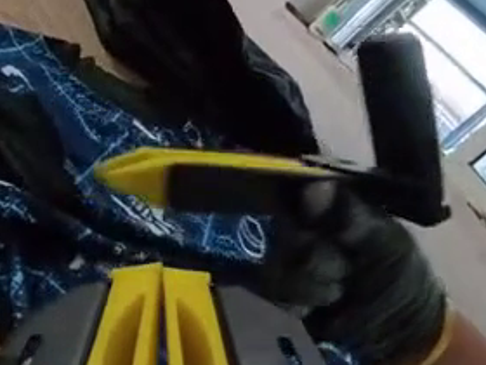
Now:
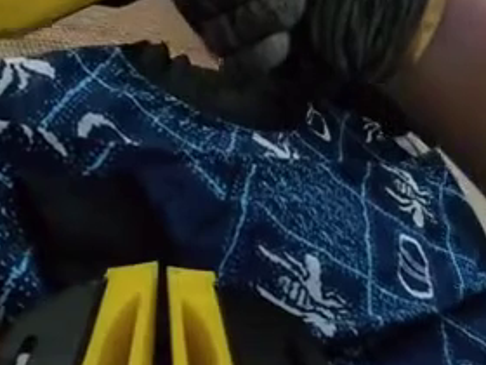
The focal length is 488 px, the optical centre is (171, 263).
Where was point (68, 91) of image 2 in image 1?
out of view
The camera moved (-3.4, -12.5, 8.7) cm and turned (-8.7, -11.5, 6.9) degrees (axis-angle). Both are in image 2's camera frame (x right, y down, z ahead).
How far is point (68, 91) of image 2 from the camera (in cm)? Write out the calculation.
Same point in image 1: out of view, so can't triangulate
Depth ≈ 30.5 cm
